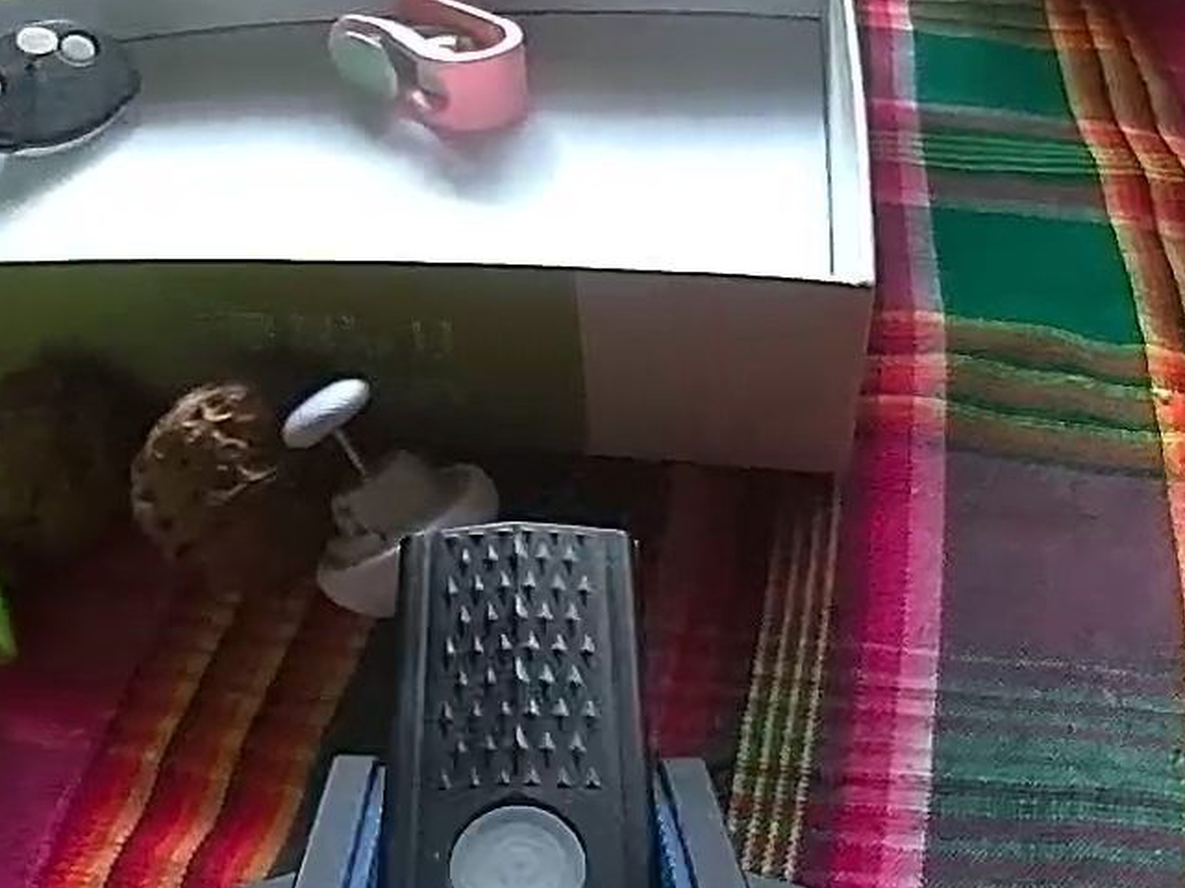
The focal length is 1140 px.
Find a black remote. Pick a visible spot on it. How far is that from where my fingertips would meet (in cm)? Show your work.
Where the fingertips would meet: at (514, 820), depth ≈ 12.9 cm
Black remote: at (517, 848), depth ≈ 10.5 cm
Forward = object depth - fingertip depth = 10.5 - 12.9 = -2.4 cm
Right of the fingertips ≈ 0.0 cm
Down from the fingertips ≈ -0.4 cm
Distance = √(forward² + right² + down²) = √((-2.4)² + 0.0² + (-0.4)²) = 2.4 cm
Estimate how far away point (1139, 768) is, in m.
0.125
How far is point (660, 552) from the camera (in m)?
0.157
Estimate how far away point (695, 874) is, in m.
0.097
